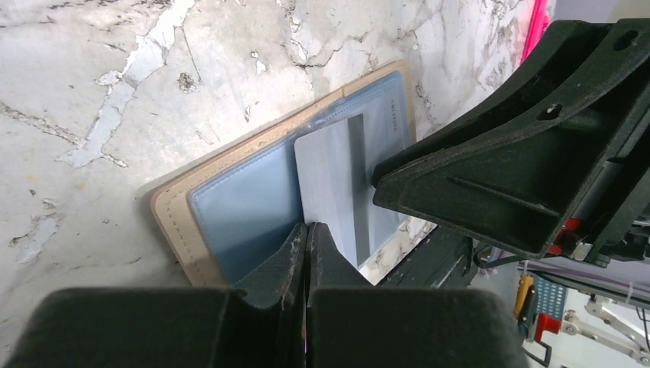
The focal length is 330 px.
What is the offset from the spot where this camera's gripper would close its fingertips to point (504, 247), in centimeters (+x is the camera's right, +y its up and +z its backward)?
(8.8, -0.8, -0.2)

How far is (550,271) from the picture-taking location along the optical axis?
0.69m

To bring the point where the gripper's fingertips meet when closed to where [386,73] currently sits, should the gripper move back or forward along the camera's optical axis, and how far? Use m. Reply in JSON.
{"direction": "forward", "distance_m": 0.040}

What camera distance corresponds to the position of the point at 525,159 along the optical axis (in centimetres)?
14.4

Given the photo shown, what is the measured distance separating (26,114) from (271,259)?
70 millimetres

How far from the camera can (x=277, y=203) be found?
0.14 m

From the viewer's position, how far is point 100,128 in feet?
0.29

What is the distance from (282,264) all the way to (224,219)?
0.127 ft

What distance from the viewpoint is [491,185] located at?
5.88 inches

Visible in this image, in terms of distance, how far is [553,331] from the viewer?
121.6cm

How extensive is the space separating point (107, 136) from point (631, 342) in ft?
5.16

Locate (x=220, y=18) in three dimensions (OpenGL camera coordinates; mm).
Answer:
(-36, 56, -109)

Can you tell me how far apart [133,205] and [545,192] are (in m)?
0.16

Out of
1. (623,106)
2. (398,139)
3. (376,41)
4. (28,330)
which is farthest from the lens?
(398,139)

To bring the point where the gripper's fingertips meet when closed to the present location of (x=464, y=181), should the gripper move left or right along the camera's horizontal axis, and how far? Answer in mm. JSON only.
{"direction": "right", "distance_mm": 69}

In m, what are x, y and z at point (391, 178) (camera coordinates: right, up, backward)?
(0.029, 0.005, -0.155)

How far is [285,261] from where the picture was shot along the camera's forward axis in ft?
0.32

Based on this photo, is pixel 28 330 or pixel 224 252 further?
pixel 224 252

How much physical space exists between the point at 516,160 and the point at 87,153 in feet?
0.52

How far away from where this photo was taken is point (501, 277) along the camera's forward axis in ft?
1.90

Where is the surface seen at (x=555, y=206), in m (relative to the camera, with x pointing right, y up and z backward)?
(0.098, -0.008, -0.142)

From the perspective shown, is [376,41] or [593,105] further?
[376,41]

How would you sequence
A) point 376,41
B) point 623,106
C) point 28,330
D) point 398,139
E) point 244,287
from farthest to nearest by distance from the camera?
point 398,139
point 376,41
point 623,106
point 244,287
point 28,330

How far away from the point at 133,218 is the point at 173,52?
0.170ft

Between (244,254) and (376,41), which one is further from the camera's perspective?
(376,41)

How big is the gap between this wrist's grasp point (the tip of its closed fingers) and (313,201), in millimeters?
13

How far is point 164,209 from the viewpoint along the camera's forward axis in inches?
4.08
